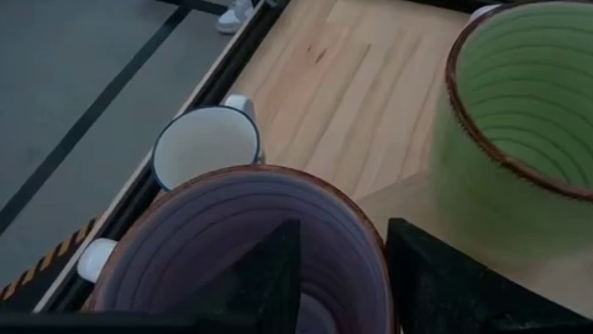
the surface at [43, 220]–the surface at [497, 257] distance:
168 cm
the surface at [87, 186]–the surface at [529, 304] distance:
173 cm
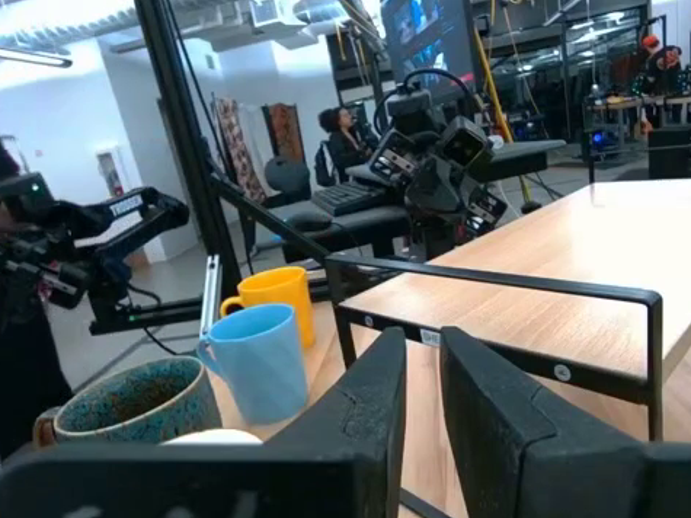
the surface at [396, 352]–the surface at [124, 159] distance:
525 cm
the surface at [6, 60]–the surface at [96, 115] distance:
87 cm
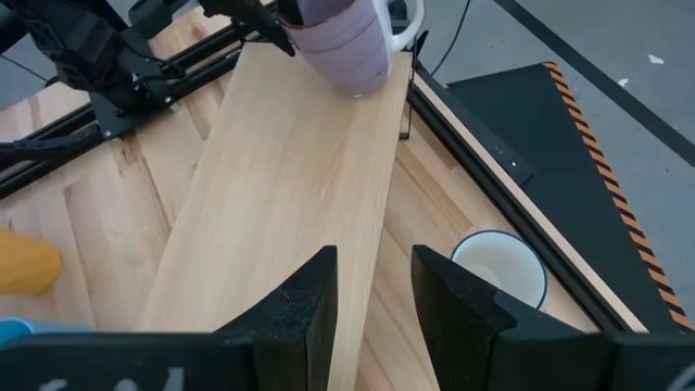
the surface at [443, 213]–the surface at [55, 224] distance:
57 cm
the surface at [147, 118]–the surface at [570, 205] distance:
139 cm
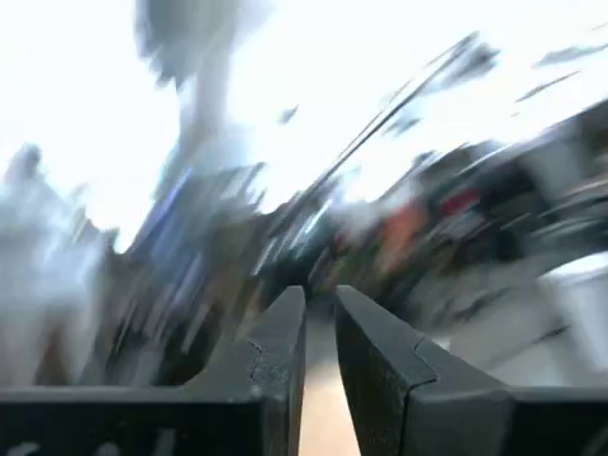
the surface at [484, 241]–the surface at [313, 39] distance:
225 cm
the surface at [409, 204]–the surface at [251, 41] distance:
187 cm
